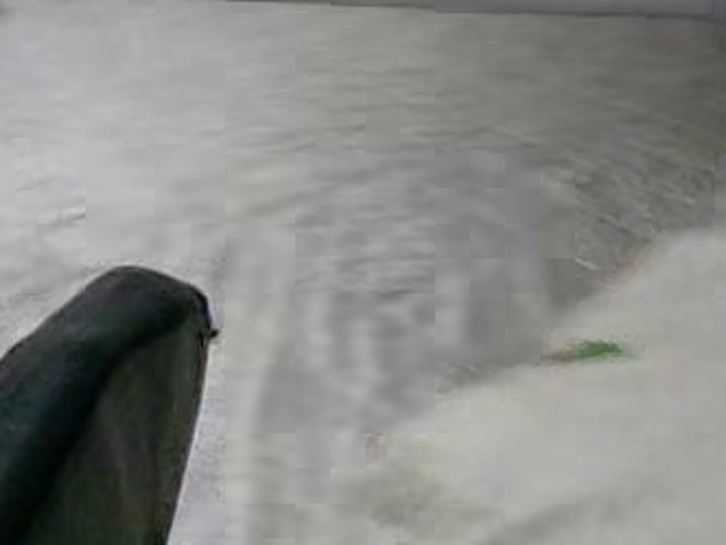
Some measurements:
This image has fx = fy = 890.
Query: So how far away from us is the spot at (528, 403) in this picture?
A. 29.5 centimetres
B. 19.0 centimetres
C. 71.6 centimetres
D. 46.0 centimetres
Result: D
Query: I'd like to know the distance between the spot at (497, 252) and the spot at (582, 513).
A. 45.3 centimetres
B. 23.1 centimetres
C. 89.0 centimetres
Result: A
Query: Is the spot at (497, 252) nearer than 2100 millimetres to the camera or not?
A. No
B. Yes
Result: B
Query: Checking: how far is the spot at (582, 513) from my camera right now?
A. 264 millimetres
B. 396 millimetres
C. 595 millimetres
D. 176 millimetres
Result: B
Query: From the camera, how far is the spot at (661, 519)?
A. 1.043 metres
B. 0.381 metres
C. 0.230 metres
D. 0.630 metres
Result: B
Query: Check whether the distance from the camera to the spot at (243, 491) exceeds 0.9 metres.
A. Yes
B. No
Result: B
